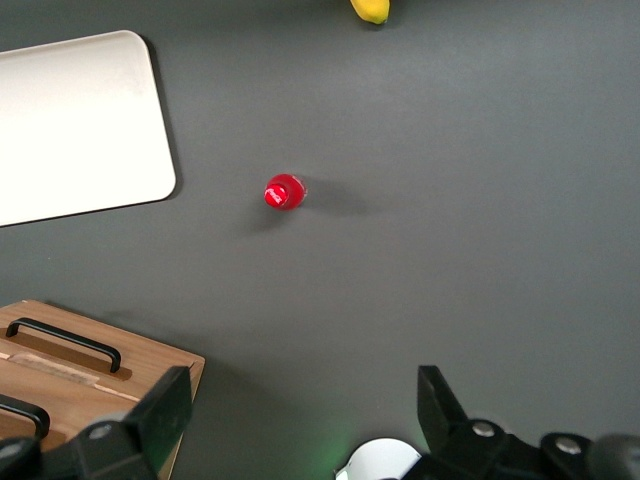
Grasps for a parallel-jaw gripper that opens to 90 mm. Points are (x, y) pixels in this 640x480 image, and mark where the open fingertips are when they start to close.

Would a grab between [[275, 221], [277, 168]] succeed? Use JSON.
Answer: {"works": true}

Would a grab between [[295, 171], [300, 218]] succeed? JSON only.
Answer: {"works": false, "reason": "slips"}

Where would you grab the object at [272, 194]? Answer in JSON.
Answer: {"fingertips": [[282, 171], [284, 218]]}

